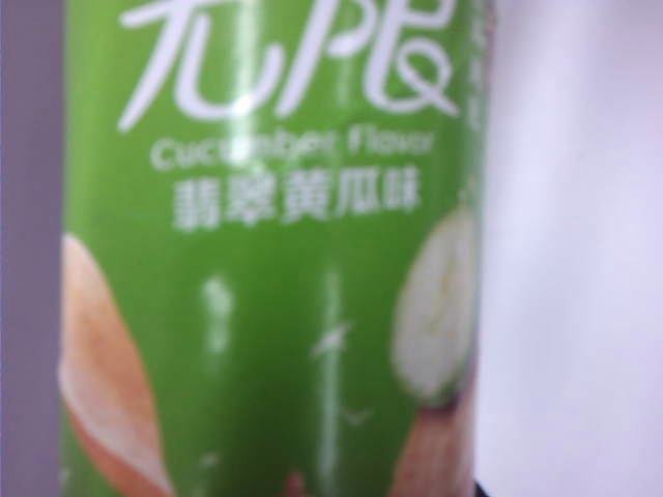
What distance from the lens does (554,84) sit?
0.25 metres

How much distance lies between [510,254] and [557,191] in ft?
0.13

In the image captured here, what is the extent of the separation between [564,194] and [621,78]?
2.49 inches

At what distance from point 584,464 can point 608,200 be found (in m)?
0.13

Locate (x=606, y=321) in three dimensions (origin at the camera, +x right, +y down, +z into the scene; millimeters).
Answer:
(130, 35, 232)

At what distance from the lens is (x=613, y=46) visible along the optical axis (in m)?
0.24

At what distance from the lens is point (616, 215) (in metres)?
0.23

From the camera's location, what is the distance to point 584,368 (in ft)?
0.77

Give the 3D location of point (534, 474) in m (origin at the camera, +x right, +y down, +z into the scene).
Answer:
(0.098, 0.114, 0.239)

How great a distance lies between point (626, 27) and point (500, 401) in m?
0.20

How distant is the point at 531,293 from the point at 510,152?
7.6 cm

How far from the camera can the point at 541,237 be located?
9.68 inches

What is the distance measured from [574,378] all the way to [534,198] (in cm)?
9.3

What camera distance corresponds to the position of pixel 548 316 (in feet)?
0.79

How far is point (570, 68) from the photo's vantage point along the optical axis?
24.6cm

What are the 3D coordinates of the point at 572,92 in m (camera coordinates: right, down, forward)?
(0.120, -0.082, 0.245)

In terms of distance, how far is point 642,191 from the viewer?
0.23 m

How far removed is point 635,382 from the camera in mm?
225
